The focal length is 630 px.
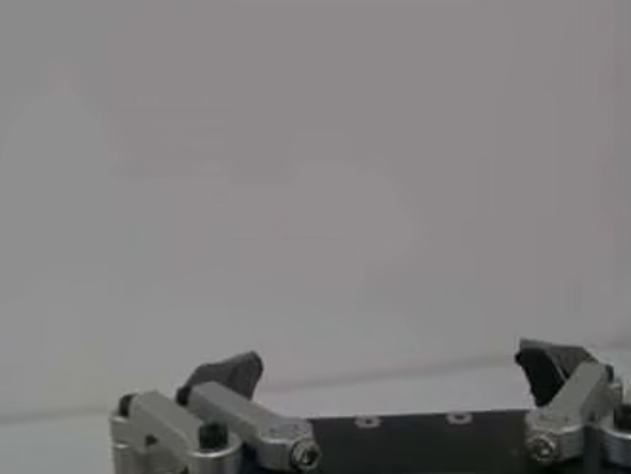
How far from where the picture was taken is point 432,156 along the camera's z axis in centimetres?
51.4

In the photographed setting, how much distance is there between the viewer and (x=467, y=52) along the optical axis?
48.8cm

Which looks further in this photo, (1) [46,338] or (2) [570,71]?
(1) [46,338]

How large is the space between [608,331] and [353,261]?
0.755 ft

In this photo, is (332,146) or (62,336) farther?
(62,336)

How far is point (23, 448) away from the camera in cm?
56.8

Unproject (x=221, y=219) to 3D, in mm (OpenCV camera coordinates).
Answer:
(-80, -15, 553)

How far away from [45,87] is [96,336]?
225mm

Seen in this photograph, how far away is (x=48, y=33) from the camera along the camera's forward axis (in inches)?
20.73

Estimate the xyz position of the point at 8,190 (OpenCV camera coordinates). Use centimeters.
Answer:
(-26.9, -4.1, 57.2)

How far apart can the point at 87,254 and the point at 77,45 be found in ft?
0.591

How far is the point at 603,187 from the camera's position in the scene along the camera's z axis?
505mm

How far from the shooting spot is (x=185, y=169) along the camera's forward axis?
0.545 m

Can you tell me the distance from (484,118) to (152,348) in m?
0.358

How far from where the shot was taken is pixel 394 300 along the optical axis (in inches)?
21.74

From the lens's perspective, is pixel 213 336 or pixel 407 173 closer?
pixel 407 173

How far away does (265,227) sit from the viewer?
1.804ft

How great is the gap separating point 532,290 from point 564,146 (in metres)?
0.126

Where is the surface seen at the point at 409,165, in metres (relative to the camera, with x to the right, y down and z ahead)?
(0.078, -0.059, 0.519)

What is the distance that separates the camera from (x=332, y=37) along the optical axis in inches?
19.58

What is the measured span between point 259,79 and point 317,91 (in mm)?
48
